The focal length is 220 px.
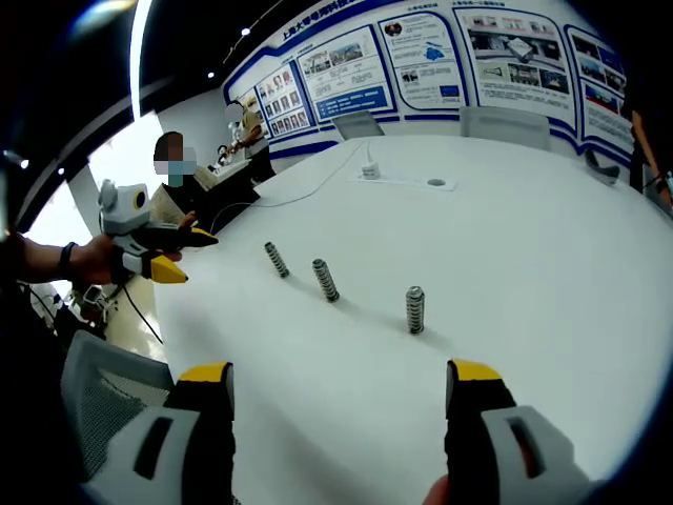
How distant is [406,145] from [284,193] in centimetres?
50.0

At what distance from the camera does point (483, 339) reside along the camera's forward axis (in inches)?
6.62

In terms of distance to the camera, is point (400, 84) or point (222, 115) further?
point (222, 115)

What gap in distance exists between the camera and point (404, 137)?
0.899 m

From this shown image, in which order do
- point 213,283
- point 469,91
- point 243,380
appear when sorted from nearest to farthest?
point 243,380 → point 213,283 → point 469,91

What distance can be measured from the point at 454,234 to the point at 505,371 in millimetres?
209

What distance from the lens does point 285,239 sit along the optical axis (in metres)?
0.407

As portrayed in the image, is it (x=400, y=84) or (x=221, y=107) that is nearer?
(x=400, y=84)

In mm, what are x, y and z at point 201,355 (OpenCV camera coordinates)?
(-189, 128, 236)

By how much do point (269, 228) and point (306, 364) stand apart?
1.103 feet

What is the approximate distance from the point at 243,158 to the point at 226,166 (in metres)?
0.226

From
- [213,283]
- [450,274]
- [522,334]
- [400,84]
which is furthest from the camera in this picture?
[400,84]

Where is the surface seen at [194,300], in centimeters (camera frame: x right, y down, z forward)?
(-26.9, 7.4, 33.7)

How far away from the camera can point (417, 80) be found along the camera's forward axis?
145.2 centimetres

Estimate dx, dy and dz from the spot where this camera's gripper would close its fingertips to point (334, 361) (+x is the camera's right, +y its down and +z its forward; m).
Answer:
(-0.010, 0.036, 0.073)

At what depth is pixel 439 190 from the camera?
40.3cm

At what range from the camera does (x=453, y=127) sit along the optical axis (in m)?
1.594

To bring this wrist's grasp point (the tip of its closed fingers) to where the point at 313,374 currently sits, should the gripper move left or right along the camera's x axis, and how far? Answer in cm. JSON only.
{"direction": "left", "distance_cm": 3.0}

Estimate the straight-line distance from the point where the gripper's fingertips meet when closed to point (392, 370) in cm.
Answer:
7.5

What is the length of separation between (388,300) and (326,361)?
0.095 metres

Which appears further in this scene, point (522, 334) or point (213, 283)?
point (213, 283)

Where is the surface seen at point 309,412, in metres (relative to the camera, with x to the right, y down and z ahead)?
(-0.028, 0.135, 0.161)

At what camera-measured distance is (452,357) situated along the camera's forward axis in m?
0.167

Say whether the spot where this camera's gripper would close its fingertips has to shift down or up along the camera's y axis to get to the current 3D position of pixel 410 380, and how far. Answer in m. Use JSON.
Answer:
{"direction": "down", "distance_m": 0.041}

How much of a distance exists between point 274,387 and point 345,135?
1555mm

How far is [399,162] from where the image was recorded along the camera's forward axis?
0.599 meters

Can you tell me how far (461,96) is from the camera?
1.321m
